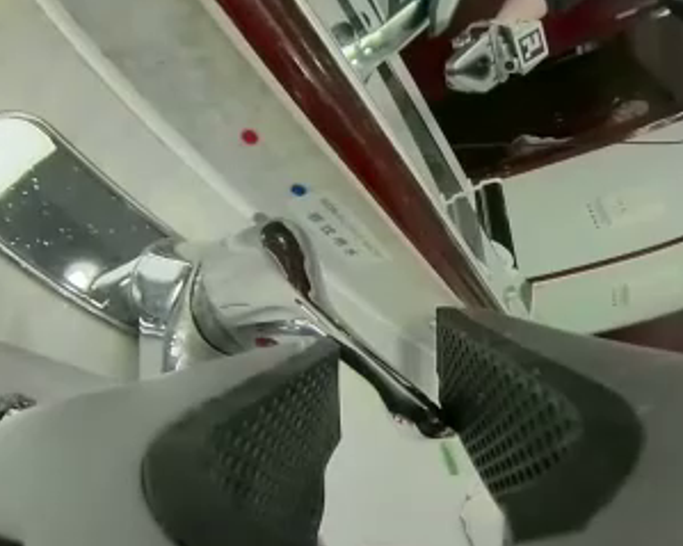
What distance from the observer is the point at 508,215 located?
0.903m

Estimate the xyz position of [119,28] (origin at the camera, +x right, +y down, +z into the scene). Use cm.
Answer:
(-13.0, -12.3, 14.4)

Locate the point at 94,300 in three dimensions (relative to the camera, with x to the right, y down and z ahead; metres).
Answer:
(-0.129, 0.022, 0.172)

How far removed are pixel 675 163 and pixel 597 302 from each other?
44.4 cm

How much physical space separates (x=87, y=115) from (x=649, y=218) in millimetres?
1002

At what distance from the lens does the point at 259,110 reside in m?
0.181

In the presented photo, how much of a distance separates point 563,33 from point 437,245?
151.3cm

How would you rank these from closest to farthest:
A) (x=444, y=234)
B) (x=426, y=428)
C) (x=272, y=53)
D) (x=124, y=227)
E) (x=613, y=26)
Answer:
(x=426, y=428) < (x=272, y=53) < (x=124, y=227) < (x=444, y=234) < (x=613, y=26)

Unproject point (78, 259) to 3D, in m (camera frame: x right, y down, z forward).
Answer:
(-0.136, 0.002, 0.164)

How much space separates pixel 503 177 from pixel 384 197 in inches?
36.15

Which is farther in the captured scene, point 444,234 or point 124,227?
point 444,234

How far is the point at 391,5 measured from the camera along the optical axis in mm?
227

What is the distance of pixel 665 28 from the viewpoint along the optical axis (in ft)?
2.613

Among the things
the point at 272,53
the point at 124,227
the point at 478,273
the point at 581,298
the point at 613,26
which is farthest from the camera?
the point at 613,26

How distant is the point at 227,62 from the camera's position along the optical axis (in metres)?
0.155

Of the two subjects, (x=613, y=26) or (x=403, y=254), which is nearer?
(x=403, y=254)

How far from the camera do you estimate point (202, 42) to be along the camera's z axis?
146 millimetres

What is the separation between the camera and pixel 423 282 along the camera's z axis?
33.0cm

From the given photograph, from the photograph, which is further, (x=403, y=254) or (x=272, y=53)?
(x=403, y=254)

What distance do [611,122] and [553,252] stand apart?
529 mm

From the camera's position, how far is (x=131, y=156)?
0.624 ft

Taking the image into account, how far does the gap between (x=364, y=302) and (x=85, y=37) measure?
337mm

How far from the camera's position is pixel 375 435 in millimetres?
374
